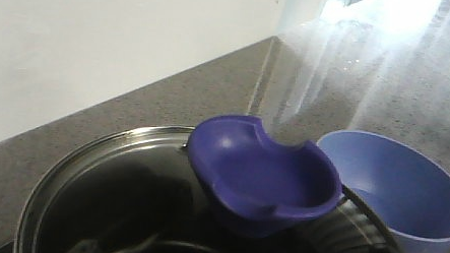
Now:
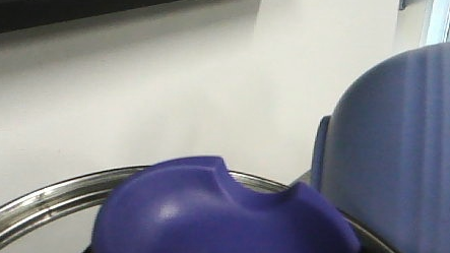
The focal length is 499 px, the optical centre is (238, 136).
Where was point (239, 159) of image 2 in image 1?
[92, 30]
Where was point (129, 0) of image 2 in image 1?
out of view
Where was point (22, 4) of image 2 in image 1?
out of view
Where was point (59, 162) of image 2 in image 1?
out of view
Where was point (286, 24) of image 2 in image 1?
out of view
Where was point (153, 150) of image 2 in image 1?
out of view
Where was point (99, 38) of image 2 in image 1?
out of view
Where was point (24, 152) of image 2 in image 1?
out of view
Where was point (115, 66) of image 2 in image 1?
out of view
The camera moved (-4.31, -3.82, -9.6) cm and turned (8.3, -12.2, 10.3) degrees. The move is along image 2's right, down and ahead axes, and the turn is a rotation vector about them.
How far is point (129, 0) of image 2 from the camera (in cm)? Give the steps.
Match in image 1: out of view, so can't triangulate
Depth: about 31.4 cm
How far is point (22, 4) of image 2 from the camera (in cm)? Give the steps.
Match in image 1: out of view, so can't triangulate
Depth: about 25.6 cm
